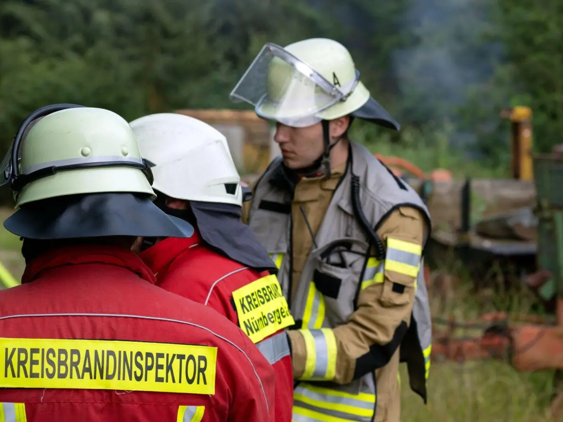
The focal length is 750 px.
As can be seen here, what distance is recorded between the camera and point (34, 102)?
1706 centimetres

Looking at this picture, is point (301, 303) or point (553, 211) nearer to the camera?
point (301, 303)

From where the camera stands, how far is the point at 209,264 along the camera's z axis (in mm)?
2136

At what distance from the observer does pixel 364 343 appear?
2.71 metres

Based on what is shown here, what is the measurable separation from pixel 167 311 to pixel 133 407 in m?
0.19

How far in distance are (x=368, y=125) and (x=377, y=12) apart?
7332 mm

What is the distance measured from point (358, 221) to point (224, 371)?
140 cm

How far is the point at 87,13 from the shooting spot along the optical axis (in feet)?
62.8

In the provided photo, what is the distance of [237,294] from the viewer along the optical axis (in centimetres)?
213

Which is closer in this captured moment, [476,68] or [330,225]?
[330,225]

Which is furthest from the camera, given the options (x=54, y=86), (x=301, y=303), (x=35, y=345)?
(x=54, y=86)

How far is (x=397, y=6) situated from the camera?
21493mm

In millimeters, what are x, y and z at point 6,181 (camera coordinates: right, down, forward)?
(-623, -66, 1674)

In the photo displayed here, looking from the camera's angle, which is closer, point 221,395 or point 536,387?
point 221,395

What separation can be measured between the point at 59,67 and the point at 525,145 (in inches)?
465

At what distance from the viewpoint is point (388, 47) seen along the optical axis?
21.7 m

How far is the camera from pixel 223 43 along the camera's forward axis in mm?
20653

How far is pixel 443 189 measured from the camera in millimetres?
8383

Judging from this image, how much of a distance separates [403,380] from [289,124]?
2.71m

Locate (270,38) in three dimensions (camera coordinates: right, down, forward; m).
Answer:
(-0.32, -4.85, 21.05)

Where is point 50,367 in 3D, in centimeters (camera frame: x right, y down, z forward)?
(-44, 30, 140)

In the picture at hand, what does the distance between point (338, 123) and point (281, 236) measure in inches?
20.2

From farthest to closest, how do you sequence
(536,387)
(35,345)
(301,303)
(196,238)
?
(536,387) > (301,303) > (196,238) > (35,345)
